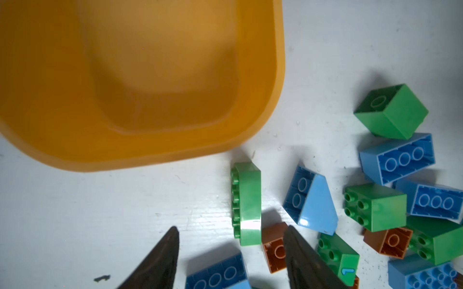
If this photo were cut into a left photo and a right photo, which one, right or left, would the yellow container at column 134, row 82 mostly fit into? -> left
Which sideways direction, left or right, would not bring the gripper nearer to the brown brick at column 389, row 242 as the camera sees it? -> left
To nest the brown brick at column 389, row 242 onto the long green lego at column 245, row 172, which horizontal direction must the brown brick at column 389, row 242 move as the camera sees it: left or right? -> left
With a dark bar growing down from the image's top, would the long green lego at column 245, row 172 stay uncovered longer than the brown brick at column 389, row 242? -> no
